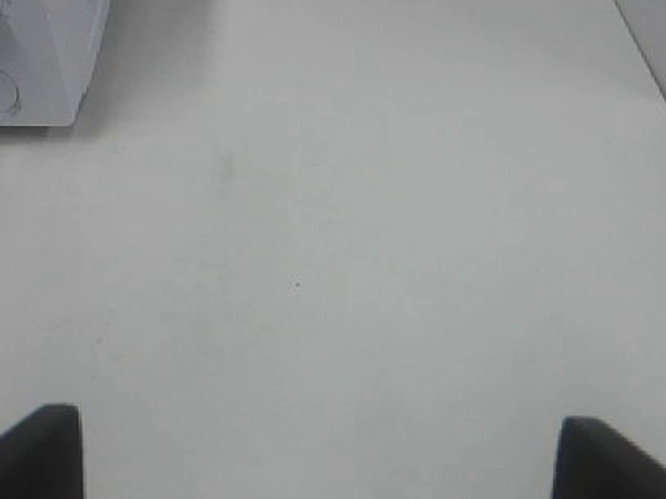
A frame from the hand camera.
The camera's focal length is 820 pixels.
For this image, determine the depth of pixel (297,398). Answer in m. 0.396
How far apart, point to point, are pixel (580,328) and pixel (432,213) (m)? 0.109
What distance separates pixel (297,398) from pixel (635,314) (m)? 0.190
